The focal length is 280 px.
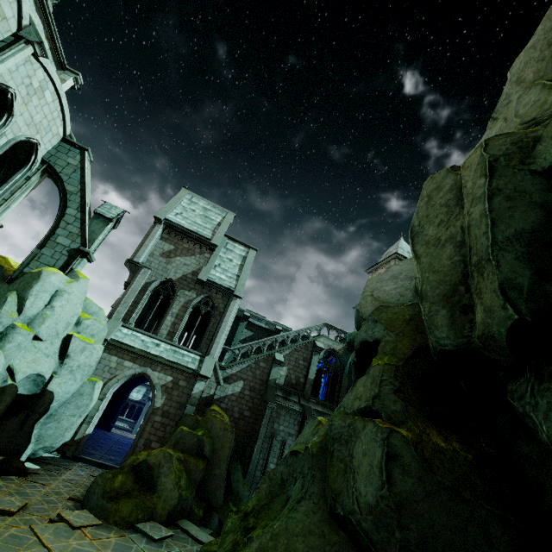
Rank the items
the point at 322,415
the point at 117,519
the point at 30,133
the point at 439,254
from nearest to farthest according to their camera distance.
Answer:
1. the point at 439,254
2. the point at 117,519
3. the point at 30,133
4. the point at 322,415

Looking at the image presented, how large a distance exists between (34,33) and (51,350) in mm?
13757

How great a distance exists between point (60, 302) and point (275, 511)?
1257 centimetres

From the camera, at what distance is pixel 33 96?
13469mm

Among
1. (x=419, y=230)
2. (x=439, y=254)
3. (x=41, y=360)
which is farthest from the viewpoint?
(x=41, y=360)

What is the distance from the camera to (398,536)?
4.62m

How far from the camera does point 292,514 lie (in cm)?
628

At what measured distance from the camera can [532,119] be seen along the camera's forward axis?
595 cm

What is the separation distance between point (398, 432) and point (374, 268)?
32219 mm

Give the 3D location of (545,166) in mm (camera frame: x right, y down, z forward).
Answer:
(4955, -2006, 5074)

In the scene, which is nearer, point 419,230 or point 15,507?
point 419,230

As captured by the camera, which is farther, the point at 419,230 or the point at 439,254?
the point at 419,230

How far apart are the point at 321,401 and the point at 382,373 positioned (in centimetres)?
1697

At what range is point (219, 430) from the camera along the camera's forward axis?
15.7 m

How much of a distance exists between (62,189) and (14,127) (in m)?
3.24

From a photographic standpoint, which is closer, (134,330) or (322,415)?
(134,330)

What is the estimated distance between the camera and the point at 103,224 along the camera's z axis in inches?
621

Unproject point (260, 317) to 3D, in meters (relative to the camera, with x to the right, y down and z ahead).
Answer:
(-1.48, 3.89, 25.66)

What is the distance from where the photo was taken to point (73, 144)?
16594mm

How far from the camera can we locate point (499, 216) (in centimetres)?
514

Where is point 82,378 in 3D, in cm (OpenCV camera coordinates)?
(-972, 513, 1386)

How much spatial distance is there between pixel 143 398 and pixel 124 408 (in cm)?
608

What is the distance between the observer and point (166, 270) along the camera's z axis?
2136cm
